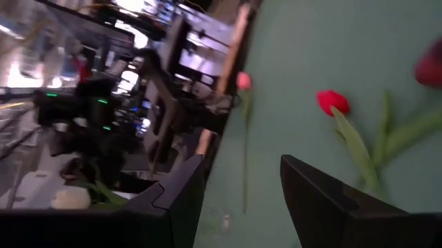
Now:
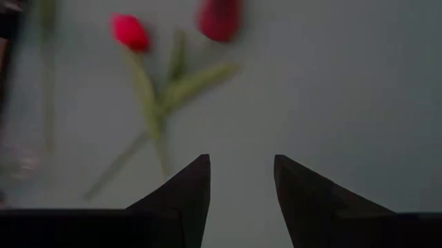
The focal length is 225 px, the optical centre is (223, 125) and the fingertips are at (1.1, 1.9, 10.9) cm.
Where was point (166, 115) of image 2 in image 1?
[382, 165]
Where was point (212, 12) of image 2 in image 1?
[436, 63]
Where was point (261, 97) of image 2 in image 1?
out of view
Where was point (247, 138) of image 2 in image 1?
out of view
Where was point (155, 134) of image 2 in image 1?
[375, 182]
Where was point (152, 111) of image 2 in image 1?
[368, 162]
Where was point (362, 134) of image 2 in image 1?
out of view
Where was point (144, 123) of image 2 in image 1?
[360, 174]
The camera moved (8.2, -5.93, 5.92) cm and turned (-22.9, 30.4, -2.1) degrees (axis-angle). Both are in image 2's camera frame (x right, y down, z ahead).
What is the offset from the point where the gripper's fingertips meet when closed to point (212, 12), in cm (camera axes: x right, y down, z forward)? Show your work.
Same point in image 1: (436, 63)
Lens distortion: small
With the camera's turn undone = (436, 63) rotated by (22.9, -30.4, 2.1) degrees = (295, -11)
Disparity in x = 295 - 212 = 83 px
Pixels from centre = 295 - 223 = 72 px
Depth = (focal length * move right - pixels from centre * move ahead) / disparity = (225 * 8.2 - 72 * 5.92) / 83 = (1845 - 426.24) / 83 = 1418.76 / 83 = 17.1 cm
Right of the camera = (x - centre x) * depth / focal length = (212 - 223) * 17.1 / 225 = -0.8 cm
Down from the camera = (y - centre y) * depth / focal length = (12 - 125) * 17.1 / 225 = -8.6 cm
Offset = (right, down, depth) - fingertips = (-0.8, -8.6, 17.1) - (1.1, 1.9, 10.9) = (-1.9, -10.5, 6.2) cm
Between the fingers? no
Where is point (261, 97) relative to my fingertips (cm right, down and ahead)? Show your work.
Same point in image 1: out of view, so can't triangulate
Depth by eye ≈ 19.1 cm
Right of the camera = (x - centre x) * depth / focal length = (261 - 223) * 19.1 / 225 = 3.2 cm
Down from the camera = (y - centre y) * depth / focal length = (97 - 125) * 19.1 / 225 = -2.4 cm
Offset = (right, down, depth) - fingertips = (3.2, -2.4, 19.1) - (1.1, 1.9, 10.9) = (2.1, -4.3, 8.2) cm
Between the fingers? no
